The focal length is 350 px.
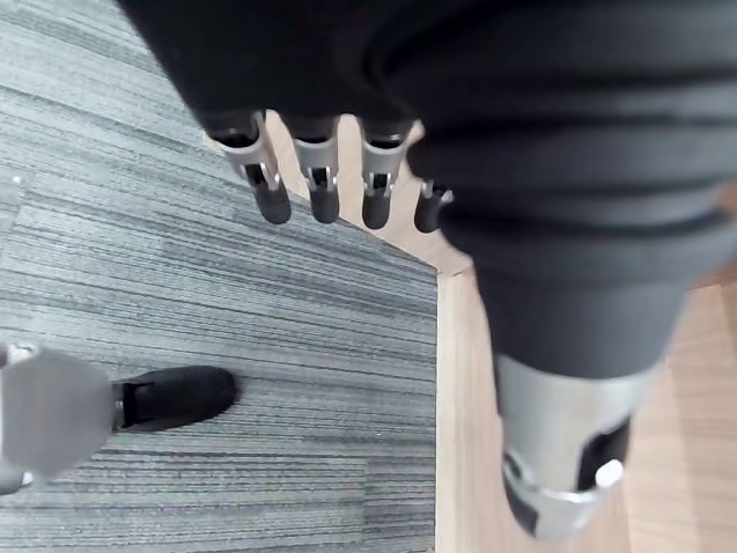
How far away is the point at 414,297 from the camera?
0.594 meters

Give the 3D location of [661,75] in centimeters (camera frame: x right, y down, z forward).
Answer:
(3.2, -2.2, 3.7)

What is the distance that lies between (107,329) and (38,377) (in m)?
0.245

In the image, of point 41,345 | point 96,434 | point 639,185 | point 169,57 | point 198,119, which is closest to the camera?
point 639,185

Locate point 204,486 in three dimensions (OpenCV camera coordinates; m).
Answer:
(-0.189, 0.242, 0.401)

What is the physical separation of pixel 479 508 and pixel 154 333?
485 mm

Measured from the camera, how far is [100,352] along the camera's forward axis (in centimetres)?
39.8

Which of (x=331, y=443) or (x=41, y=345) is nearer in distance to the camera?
(x=41, y=345)

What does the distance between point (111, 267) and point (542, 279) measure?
19.85 inches

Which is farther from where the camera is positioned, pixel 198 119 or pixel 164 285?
pixel 164 285

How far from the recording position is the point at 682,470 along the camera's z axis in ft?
1.605

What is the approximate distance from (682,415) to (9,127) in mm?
983

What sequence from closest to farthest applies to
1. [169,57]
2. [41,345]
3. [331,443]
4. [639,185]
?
1. [639,185]
2. [169,57]
3. [41,345]
4. [331,443]

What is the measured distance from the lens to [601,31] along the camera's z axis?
0.122 feet

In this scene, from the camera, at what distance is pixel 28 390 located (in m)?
0.183

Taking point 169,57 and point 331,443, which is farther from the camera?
point 331,443

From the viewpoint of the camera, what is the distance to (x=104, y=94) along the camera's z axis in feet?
1.593

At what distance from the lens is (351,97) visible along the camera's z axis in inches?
2.71

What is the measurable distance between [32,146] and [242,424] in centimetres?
41.9

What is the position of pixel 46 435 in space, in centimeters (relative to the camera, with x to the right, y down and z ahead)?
(-17.6, 8.7, 19.2)

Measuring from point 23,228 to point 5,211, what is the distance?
2.7 centimetres

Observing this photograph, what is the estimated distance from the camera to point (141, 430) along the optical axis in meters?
0.380

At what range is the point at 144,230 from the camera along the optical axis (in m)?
0.454
